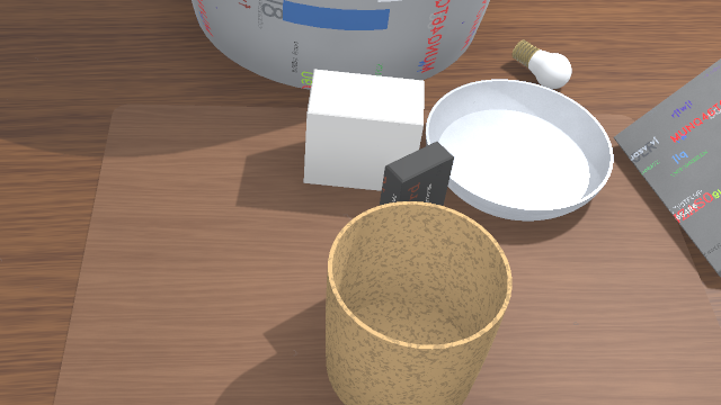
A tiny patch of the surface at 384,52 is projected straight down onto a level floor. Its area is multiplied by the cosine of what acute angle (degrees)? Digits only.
81

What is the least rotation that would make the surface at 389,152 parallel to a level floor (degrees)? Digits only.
90

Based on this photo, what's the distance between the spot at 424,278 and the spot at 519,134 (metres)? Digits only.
0.14

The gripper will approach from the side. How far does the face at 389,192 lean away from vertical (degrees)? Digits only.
0

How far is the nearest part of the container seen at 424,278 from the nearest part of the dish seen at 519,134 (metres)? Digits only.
0.06

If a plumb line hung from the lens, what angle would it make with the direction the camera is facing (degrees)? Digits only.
42

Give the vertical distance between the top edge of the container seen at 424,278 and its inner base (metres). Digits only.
0.07

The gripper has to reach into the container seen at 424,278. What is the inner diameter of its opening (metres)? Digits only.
0.07

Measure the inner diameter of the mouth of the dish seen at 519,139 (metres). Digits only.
0.10

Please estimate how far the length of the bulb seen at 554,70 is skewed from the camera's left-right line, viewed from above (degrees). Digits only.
47

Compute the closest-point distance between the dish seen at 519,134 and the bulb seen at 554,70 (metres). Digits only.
0.02

